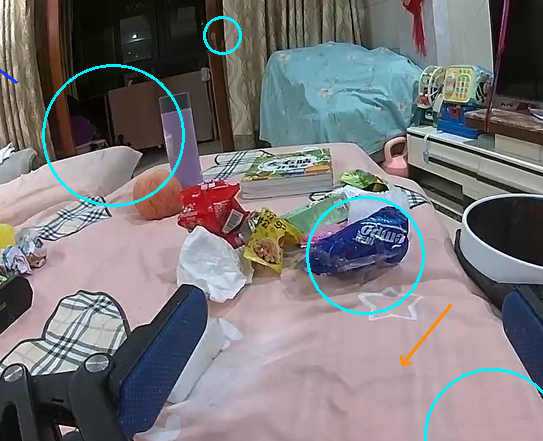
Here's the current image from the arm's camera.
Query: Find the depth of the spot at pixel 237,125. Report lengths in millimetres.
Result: about 2609 millimetres
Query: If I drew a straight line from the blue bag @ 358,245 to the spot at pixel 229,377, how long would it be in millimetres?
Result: about 169 millimetres
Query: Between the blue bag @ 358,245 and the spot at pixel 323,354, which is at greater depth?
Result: the blue bag @ 358,245
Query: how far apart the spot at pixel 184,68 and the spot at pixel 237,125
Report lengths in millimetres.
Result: about 1561 millimetres
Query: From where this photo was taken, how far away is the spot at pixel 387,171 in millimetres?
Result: about 1850 millimetres
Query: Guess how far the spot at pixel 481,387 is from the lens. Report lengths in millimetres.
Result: about 191 millimetres
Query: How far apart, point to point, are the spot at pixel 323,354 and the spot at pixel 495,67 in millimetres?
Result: about 1354 millimetres
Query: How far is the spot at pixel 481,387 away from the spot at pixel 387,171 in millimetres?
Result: about 1775 millimetres
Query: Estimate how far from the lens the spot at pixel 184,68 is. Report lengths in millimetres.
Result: about 3600 millimetres
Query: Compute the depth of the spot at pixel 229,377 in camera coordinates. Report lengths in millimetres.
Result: about 257 millimetres
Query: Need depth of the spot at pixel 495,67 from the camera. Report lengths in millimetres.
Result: about 1078 millimetres
